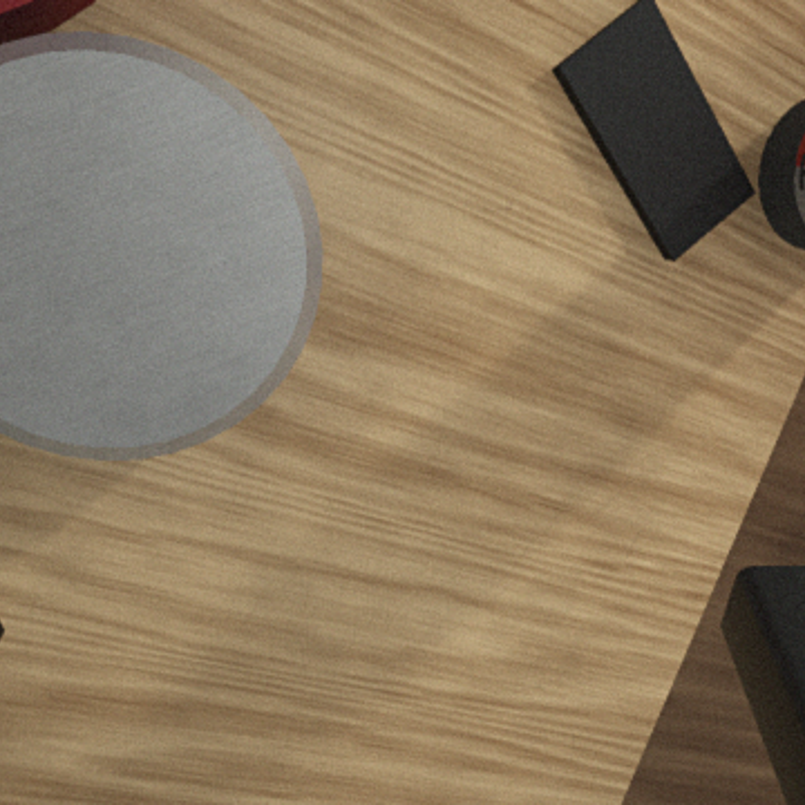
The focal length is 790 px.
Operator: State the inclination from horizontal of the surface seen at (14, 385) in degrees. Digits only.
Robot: 0
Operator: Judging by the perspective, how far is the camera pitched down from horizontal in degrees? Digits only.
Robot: 71
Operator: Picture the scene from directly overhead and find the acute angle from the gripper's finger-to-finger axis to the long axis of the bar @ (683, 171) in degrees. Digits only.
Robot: 53
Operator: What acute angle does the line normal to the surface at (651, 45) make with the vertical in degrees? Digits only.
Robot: 0
